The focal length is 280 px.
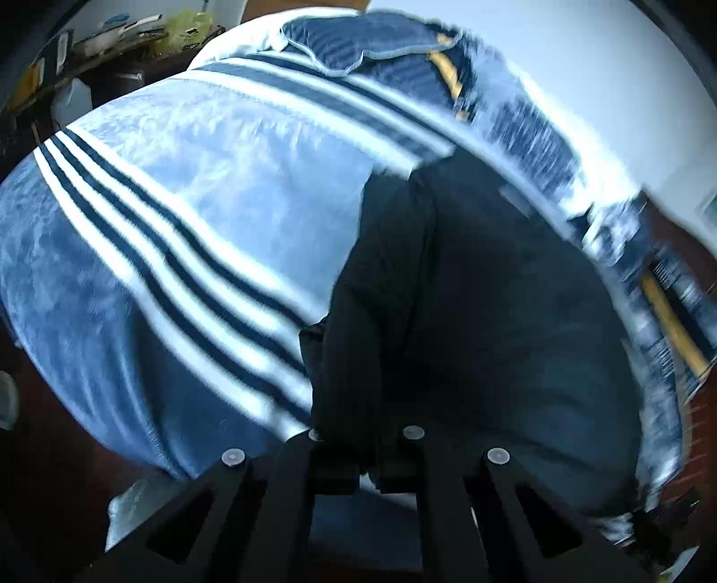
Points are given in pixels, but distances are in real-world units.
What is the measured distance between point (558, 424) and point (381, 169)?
0.37 meters

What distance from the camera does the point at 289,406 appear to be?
179 millimetres

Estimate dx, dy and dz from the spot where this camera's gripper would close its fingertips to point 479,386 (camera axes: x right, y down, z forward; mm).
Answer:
(89, 23, 55)

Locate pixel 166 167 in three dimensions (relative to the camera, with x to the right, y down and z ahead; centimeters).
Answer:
(-21.9, -16.0, 22.3)

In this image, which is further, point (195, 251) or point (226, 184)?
point (226, 184)

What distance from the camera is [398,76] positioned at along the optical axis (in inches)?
21.93

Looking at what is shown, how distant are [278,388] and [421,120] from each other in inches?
24.51

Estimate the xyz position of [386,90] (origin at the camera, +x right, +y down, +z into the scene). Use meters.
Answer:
(0.070, -0.572, 0.553)

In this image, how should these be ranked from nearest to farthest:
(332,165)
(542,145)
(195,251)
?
(195,251), (332,165), (542,145)

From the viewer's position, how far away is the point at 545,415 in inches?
7.00

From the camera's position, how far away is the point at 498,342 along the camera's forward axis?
192 mm

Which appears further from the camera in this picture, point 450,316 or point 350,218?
point 350,218

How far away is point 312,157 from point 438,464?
1.141 ft

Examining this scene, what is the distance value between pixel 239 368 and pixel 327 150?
29.7 cm

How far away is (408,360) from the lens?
18.5 cm

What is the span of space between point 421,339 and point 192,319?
16.9 cm

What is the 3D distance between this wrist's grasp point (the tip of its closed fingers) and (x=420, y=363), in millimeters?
70

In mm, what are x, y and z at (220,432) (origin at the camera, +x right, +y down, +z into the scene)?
(-94, 83, 153)

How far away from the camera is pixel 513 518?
37 millimetres

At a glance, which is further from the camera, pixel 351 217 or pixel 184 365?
pixel 351 217

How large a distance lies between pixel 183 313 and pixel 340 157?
277 millimetres

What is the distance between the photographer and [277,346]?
0.20 m

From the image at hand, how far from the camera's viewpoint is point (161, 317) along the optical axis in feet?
0.55

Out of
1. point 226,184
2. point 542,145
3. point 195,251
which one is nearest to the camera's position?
point 195,251

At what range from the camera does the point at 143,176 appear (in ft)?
0.68

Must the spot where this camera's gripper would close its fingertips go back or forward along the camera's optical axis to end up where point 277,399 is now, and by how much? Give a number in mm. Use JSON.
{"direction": "forward", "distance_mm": 48}

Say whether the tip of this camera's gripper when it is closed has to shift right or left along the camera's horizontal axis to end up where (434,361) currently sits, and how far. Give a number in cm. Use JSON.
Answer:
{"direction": "right", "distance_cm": 5.3}
